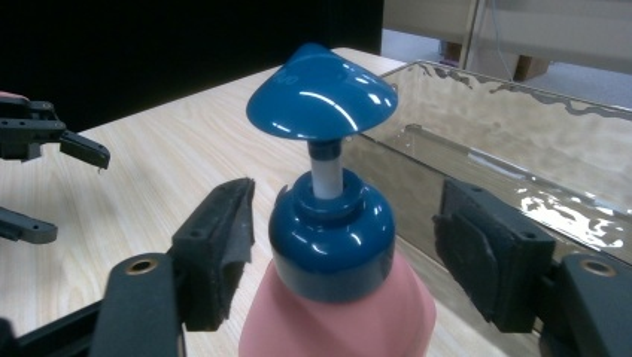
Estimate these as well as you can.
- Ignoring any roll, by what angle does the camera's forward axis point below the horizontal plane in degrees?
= 38
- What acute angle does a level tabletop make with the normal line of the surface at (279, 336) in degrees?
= 30
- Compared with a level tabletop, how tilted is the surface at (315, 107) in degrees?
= 35
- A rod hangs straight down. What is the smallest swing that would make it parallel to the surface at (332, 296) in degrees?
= 1
